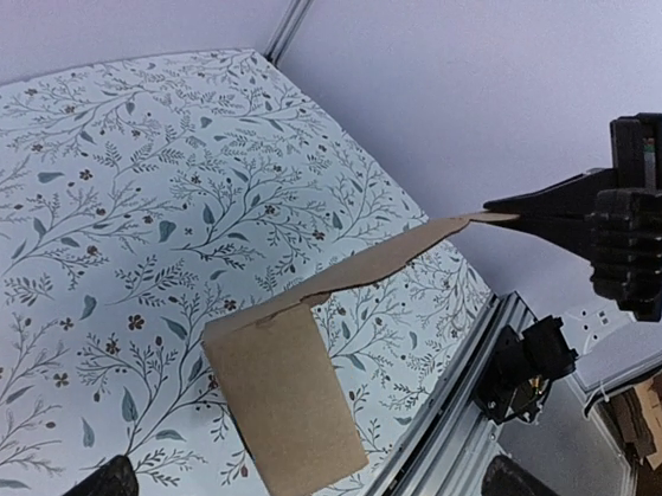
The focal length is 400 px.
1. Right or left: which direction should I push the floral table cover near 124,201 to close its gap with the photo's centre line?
right
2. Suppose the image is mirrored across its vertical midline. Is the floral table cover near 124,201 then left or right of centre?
right
